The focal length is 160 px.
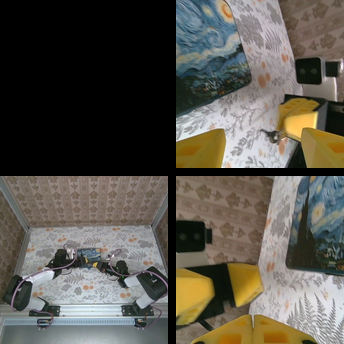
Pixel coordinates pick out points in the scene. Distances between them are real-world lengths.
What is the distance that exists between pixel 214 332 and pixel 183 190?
762 mm

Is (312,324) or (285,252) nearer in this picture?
(312,324)

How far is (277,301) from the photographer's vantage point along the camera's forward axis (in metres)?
0.40

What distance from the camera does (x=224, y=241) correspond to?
72.1 centimetres

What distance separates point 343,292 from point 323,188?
0.13 metres

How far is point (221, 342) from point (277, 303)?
34.6cm

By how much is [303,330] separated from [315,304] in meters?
0.06

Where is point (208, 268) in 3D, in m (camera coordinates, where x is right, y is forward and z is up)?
(-0.068, 0.203, -0.011)

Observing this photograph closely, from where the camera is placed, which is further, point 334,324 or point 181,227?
point 334,324

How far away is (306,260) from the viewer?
170 millimetres

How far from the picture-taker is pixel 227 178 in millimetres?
719

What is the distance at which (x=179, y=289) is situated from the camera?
12.1 centimetres

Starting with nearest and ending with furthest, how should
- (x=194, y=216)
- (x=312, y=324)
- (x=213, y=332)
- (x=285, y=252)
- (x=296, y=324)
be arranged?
(x=213, y=332) < (x=312, y=324) < (x=296, y=324) < (x=285, y=252) < (x=194, y=216)

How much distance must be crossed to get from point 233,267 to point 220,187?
63.8 cm

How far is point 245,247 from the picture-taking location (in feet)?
2.44

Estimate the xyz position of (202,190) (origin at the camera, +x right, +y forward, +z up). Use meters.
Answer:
(-0.257, 0.694, 0.311)

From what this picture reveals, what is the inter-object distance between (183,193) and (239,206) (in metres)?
0.25

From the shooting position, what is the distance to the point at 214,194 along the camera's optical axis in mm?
707

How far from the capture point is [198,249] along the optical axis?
20.3cm

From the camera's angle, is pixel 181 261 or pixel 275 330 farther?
pixel 181 261

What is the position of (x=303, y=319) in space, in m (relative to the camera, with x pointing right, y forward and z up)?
(0.076, 0.282, -0.105)

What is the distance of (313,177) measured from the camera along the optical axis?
0.625 feet

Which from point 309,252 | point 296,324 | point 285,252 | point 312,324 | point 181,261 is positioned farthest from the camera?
point 285,252
